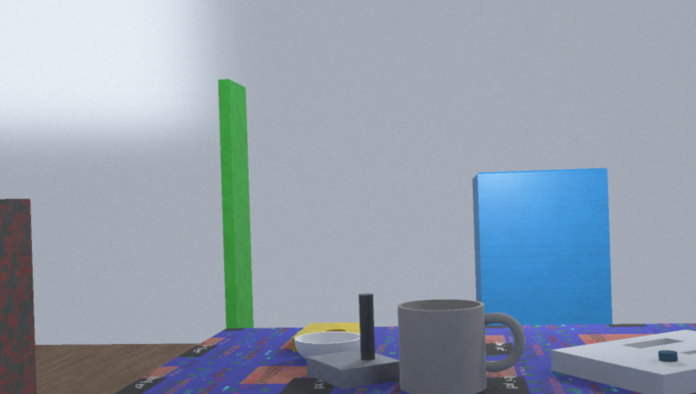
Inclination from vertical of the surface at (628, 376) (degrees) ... 0°
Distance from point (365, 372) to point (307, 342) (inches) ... 4.8 inches
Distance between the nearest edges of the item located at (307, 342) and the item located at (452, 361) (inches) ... 4.1 inches
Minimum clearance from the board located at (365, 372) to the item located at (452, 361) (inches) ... 0.3 inches
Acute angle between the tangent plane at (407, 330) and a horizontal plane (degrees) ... 90°
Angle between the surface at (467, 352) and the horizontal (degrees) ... 90°
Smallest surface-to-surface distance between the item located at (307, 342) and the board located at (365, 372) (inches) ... 0.8 inches
